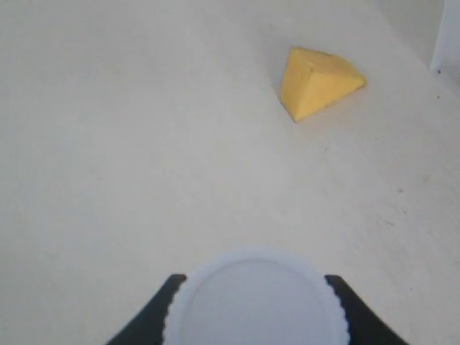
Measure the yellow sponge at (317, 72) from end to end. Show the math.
Physical size ≈ 5.9 cm
Edge pixels: (280, 93), (342, 58)
Size in pixels = sqrt((342 - 280)^2 + (93 - 58)^2) = 71 px
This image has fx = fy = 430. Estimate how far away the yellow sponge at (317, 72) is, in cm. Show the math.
Depth = focal length * physical size / size in pixels = 430 * 5.9 / 71 = 35.7 cm
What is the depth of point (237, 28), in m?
0.437
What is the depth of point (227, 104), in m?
0.385
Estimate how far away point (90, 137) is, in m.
0.393
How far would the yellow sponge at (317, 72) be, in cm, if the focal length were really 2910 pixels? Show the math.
Depth = focal length * physical size / size in pixels = 2910 * 5.9 / 71 = 241.8 cm
